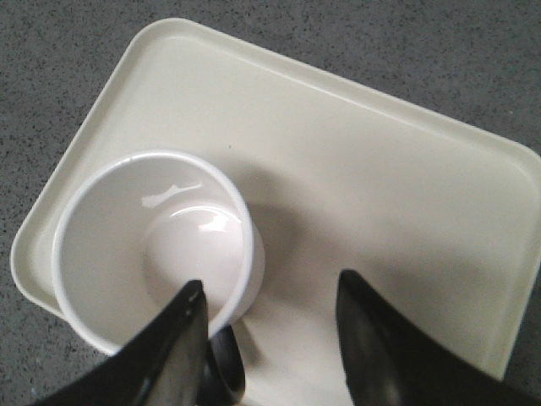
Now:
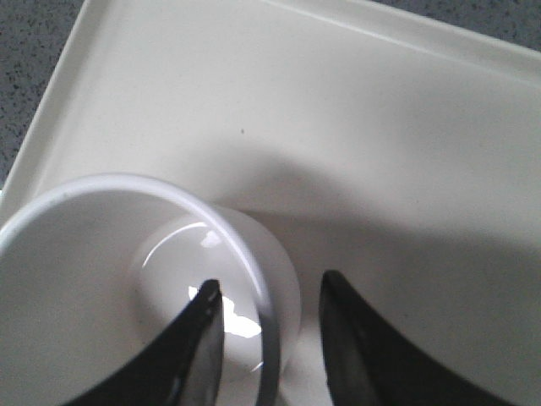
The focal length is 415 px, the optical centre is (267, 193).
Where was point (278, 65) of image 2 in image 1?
[256, 105]
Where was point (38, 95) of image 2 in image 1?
[80, 114]
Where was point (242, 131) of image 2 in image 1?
[229, 147]
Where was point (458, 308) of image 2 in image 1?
[368, 268]
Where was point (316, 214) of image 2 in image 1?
[277, 204]
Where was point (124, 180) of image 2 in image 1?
[167, 153]
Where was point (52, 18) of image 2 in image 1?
[96, 62]
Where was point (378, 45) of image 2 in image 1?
[322, 97]
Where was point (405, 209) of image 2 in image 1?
[336, 202]
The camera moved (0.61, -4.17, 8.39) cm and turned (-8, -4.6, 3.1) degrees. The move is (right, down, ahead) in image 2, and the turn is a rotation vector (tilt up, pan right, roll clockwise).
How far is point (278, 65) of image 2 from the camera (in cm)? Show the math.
Same point in image 1: (256, 105)
Lens distortion: small
Without the rotation = (256, 105) rotated by (8, 4.6, -3.1) degrees = (283, 42)
Disparity in y = 42 - 65 = -23 px
Pixels from centre = 42 - 193 = -151 px
Depth = (focal length * move down - pixels from centre * move ahead) / disparity = (415 * (-4.17) - (-151) * 8.39) / (-23) = (-1730.55 - (-1266.89)) / (-23) = -463.66 / (-23) = 20.2 cm
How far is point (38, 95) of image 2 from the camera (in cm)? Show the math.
Same point in image 1: (80, 114)
Lens distortion: small
Without the rotation = (80, 114) rotated by (8, 4.6, -3.1) degrees = (108, 65)
Disparity in x = 108 - 38 = 70 px
Pixels from centre = 108 - 267 = -159 px
Depth = (focal length * move right - pixels from centre * move ahead) / disparity = (415 * 0.61 - (-159) * 8.39) / 70 = (253.15 - (-1334.01)) / 70 = 1587.16 / 70 = 22.7 cm
